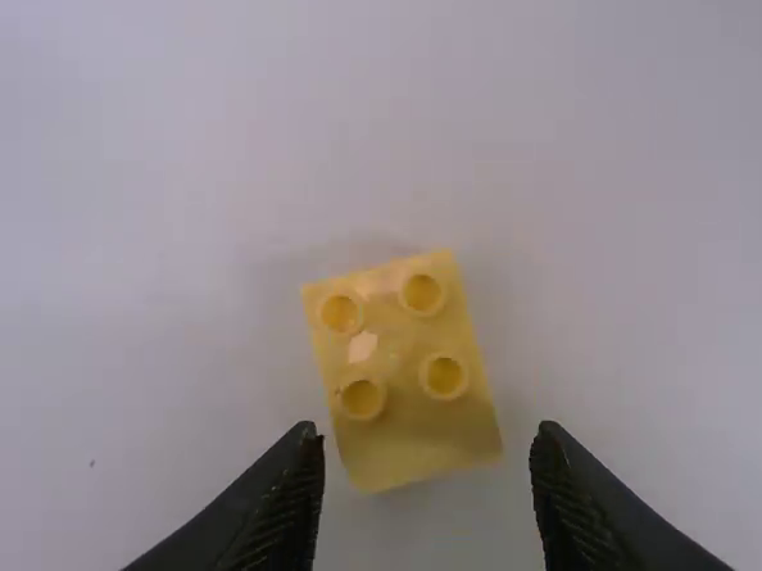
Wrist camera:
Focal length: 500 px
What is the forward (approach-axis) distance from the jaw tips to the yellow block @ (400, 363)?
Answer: 0.6 centimetres
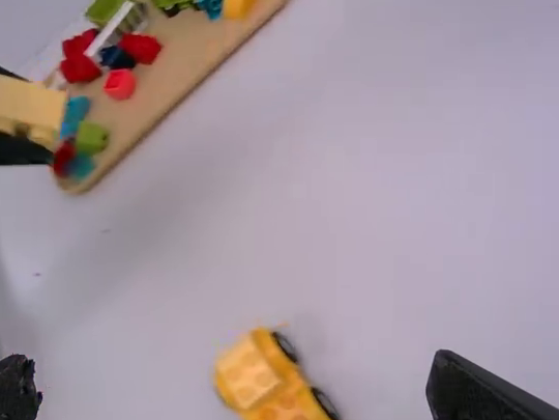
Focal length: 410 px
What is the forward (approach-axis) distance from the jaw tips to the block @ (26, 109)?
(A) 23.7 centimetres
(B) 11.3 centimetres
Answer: B
